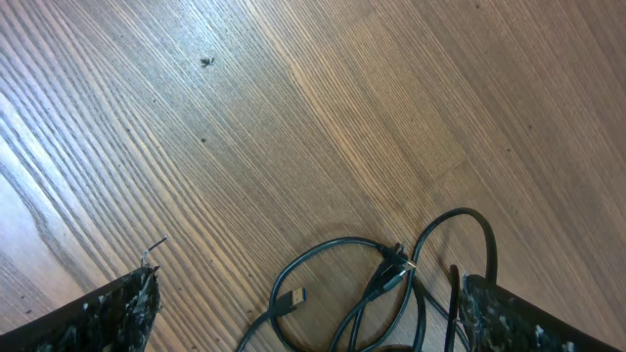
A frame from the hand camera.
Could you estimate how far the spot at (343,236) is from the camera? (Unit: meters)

0.294m

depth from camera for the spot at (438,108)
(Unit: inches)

11.9in

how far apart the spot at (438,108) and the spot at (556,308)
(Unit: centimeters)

25.2cm

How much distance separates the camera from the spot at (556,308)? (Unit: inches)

13.2in

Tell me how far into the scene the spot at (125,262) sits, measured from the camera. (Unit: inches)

10.5in

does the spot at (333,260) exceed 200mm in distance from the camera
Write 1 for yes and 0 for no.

1

